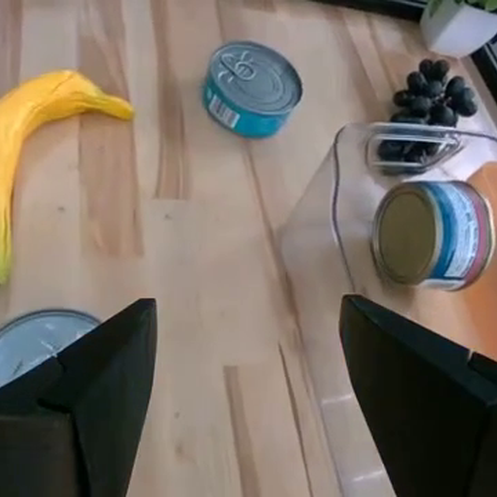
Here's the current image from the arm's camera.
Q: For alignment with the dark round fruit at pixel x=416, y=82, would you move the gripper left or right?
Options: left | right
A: right
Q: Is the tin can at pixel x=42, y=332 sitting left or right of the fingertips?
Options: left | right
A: left
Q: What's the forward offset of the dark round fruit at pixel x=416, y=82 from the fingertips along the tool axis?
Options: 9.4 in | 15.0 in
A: 15.0 in
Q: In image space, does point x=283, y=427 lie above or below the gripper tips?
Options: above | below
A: below
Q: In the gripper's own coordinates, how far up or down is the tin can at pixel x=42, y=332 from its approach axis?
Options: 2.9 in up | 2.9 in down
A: 2.9 in down
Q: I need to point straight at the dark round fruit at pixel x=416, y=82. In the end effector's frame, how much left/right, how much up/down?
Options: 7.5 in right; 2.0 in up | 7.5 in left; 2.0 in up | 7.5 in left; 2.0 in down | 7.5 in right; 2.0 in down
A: 7.5 in right; 2.0 in up
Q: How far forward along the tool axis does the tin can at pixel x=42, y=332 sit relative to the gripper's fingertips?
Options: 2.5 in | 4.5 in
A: 4.5 in
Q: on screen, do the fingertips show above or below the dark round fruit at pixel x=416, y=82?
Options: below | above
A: below
